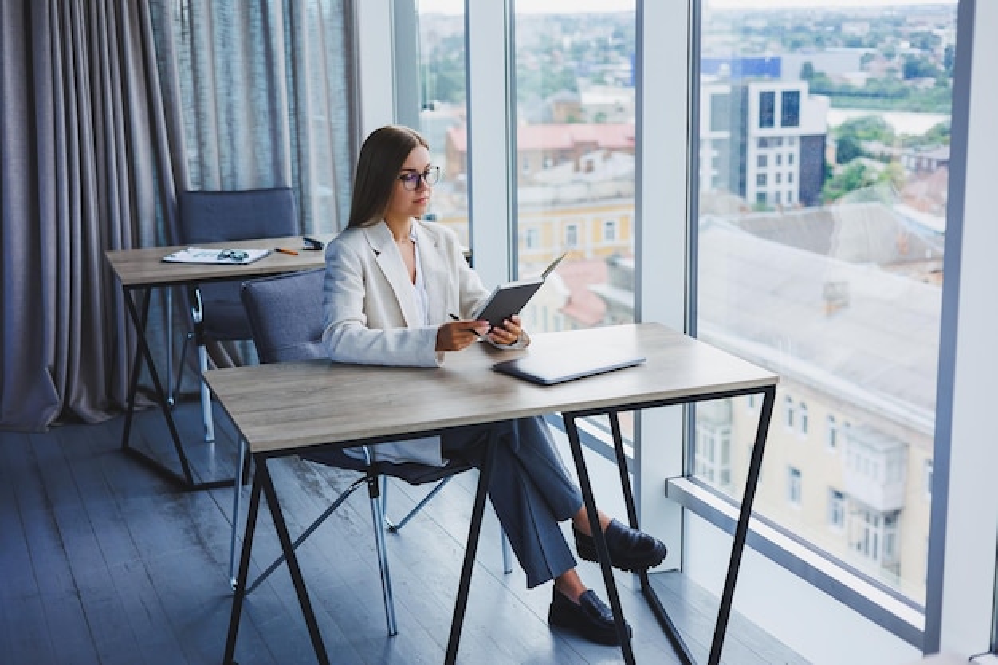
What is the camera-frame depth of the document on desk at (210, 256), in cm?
430.9
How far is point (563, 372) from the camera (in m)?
2.83
